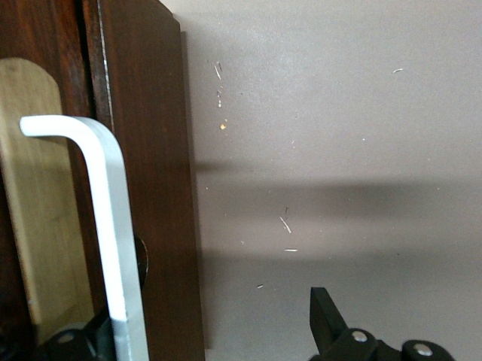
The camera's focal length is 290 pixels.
Question: What movement along the gripper's own three axes takes its tips to the white handle at pixel (106, 226)? Tell me briefly.
Answer: 3.7 cm to the left, 5.3 cm up and 5.9 cm back, gripper frame.

